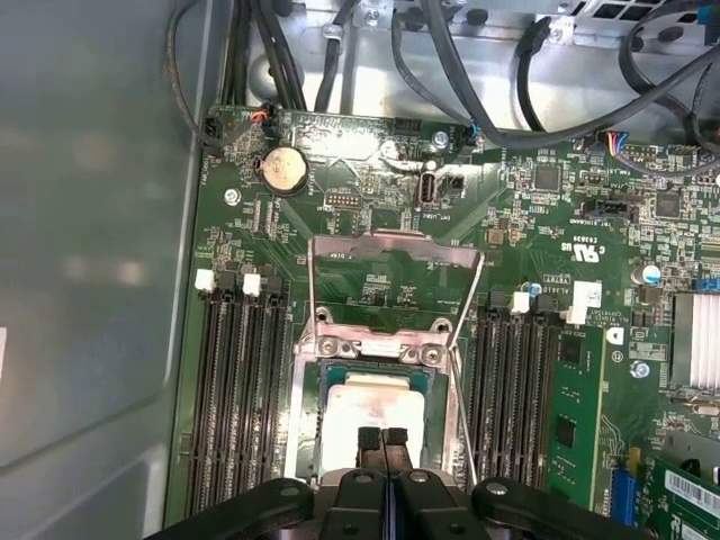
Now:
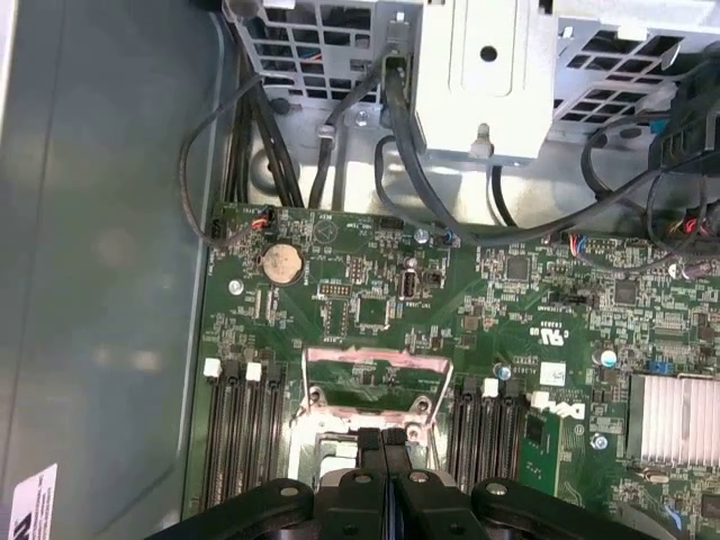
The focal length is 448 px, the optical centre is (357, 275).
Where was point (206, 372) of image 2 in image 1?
[198, 286]
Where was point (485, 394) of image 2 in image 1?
[514, 309]
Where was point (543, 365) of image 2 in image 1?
[577, 284]
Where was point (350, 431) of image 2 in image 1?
[360, 356]
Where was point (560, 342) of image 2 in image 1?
[596, 259]
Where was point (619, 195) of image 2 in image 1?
[663, 88]
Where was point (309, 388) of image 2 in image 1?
[315, 308]
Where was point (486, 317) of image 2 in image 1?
[512, 231]
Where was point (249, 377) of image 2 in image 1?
[246, 291]
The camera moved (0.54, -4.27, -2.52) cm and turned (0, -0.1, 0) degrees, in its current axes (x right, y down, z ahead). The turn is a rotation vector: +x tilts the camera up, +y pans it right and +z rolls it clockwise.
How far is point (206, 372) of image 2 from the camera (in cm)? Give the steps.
In image 1: (198, 286)
Lens distortion: small
With the camera's turn undone = (198, 286) rotated by (0, 0.1, 0) degrees = (199, 286)
Shift in y = 286 − 372 = -86 px
Pixels from centre = 286 − 275 = 11 px
Depth = (focal length × move down − pixels from centre × move ahead) / shift = (448 × (-4.27) − 11 × (-2.52)) / (-86) = (-1912.96 − (-27.72)) / (-86) = -1885.24 / (-86) = 21.9 cm
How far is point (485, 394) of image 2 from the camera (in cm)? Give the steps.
In image 1: (514, 309)
Lens distortion: small
With the camera's turn undone = (514, 309) rotated by (0, 0.1, 0) degrees = (515, 309)
Shift in y = 309 − 394 = -85 px
Pixels from centre = 309 − 275 = 34 px
Depth = (focal length × move down − pixels from centre × move ahead) / shift = (448 × (-4.27) − 34 × (-2.52)) / (-85) = (-1912.96 − (-85.68)) / (-85) = -1827.28 / (-85) = 21.5 cm
